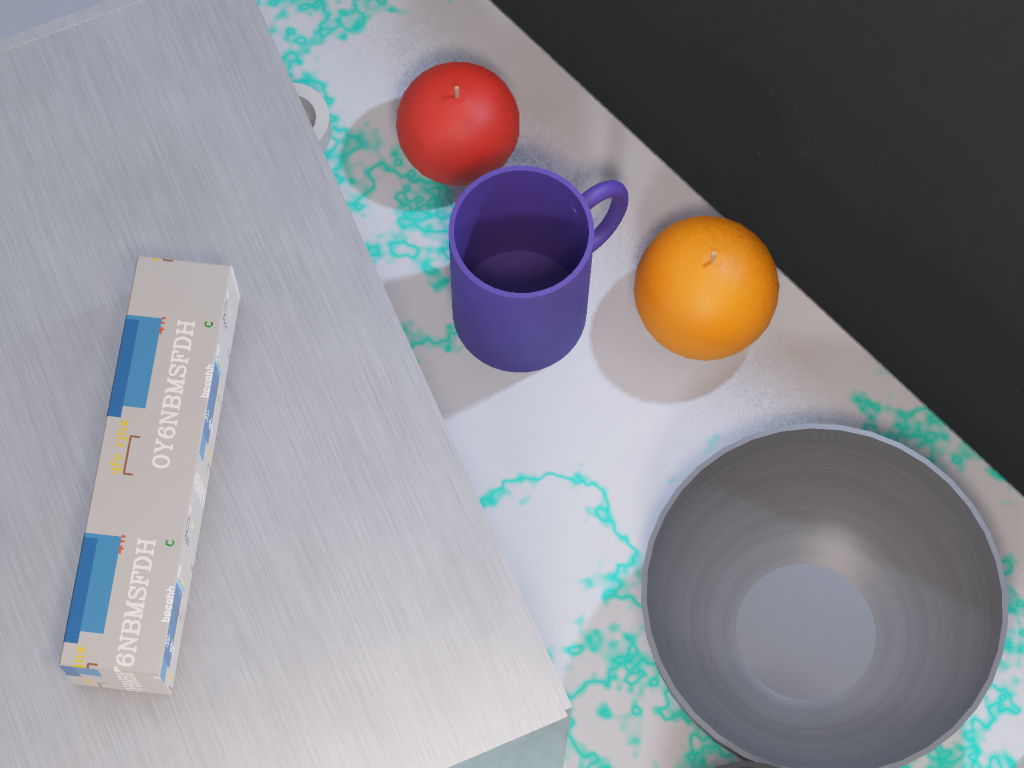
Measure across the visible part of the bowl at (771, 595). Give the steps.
True span ≈ 19.4 cm
Endpoints: (641, 595), (1007, 595)
Apparent span = 1007 - 641 = 366 px
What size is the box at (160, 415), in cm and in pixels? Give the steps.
True span ≈ 19.9 cm
Endpoints: (113, 688), (187, 261)
Apparent span = √((187 - 113)² + (688 - 261)²) = 433 px
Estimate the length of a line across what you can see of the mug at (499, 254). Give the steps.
True span ≈ 8.3 cm
Endpoints: (449, 236), (588, 286)
Apparent span = √((588 - 449)² + (286 - 236)²) = 148 px
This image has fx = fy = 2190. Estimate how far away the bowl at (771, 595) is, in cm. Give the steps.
Distance = focal length × true span / apparent span = 2190 × 19.4 / 366 = 116.1 cm
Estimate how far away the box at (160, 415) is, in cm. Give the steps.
Distance = focal length × true span / apparent span = 2190 × 19.9 / 433 = 100.6 cm
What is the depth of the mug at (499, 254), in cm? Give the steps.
Distance = focal length × true span / apparent span = 2190 × 8.3 / 148 = 122.8 cm
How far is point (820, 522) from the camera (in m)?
1.245
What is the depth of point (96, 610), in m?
0.959
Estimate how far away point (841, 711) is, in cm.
121.4
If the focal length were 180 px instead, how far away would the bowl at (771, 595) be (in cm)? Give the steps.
Distance = focal length × true span / apparent span = 180 × 19.4 / 366 = 9.5 cm
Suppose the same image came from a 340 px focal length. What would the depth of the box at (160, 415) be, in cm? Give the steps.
Distance = focal length × true span / apparent span = 340 × 19.9 / 433 = 15.6 cm
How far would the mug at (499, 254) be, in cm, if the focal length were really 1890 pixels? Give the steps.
Distance = focal length × true span / apparent span = 1890 × 8.3 / 148 = 106.0 cm
